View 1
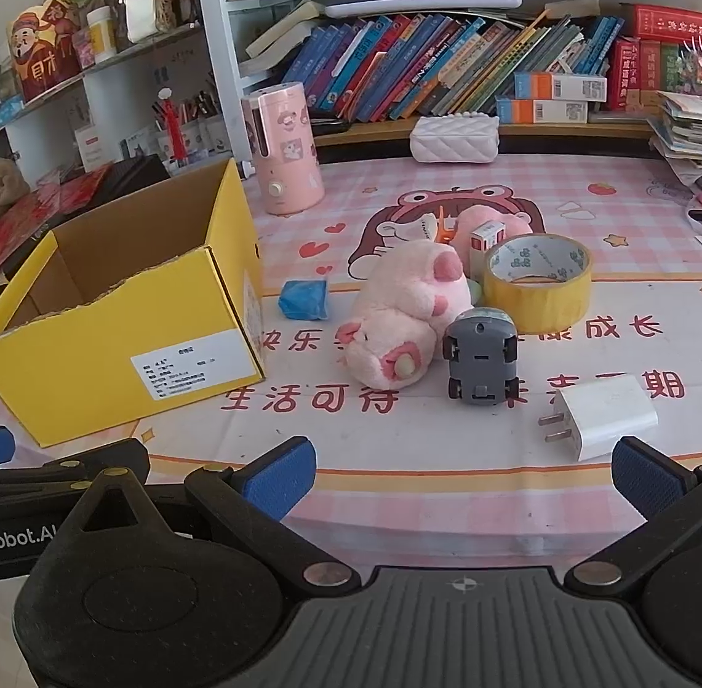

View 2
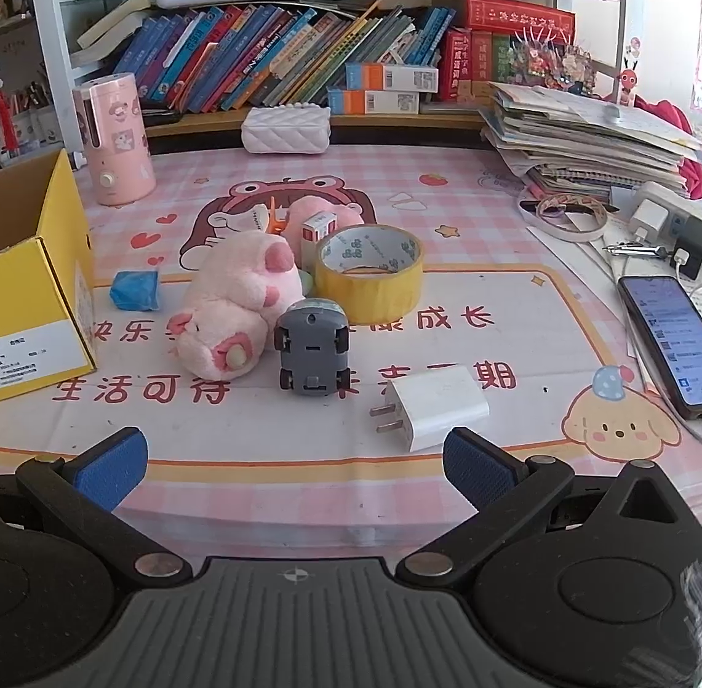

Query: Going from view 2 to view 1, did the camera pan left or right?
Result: Left.
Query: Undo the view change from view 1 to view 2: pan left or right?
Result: Left.
